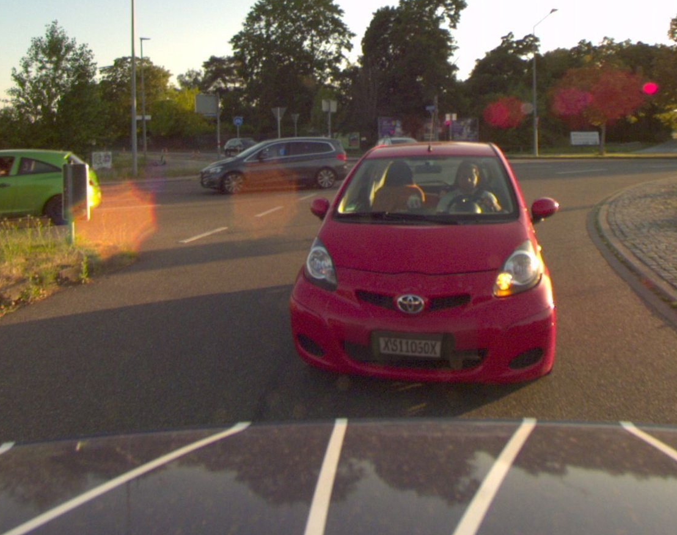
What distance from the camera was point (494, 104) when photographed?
53156 mm

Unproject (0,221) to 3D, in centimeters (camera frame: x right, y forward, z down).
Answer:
(-611, 1019, -85)

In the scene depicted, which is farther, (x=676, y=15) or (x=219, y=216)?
(x=676, y=15)

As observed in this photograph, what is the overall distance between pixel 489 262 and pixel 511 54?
69.9m

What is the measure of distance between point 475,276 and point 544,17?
129ft

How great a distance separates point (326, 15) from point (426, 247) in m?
62.8

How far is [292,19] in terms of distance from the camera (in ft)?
192

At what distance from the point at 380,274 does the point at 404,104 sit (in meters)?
48.3

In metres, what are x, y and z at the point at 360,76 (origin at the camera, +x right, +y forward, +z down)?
(2.25, 53.12, -18.89)

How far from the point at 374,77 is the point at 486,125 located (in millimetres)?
14078

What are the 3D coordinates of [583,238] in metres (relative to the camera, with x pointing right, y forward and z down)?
(3.74, 8.56, -0.45)

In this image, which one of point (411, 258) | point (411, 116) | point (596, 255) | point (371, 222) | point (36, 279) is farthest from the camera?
point (411, 116)

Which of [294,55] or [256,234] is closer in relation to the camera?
[256,234]

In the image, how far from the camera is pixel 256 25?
206ft

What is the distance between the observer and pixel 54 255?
24.0 feet

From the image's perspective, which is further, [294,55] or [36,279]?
[294,55]

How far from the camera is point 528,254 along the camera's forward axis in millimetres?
3614

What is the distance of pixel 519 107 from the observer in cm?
5586

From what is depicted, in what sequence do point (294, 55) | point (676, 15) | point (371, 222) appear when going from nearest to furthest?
point (371, 222), point (676, 15), point (294, 55)

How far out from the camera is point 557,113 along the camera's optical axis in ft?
231

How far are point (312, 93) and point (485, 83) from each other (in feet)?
68.5

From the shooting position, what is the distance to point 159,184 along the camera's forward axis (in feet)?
70.4

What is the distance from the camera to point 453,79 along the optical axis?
1825 inches
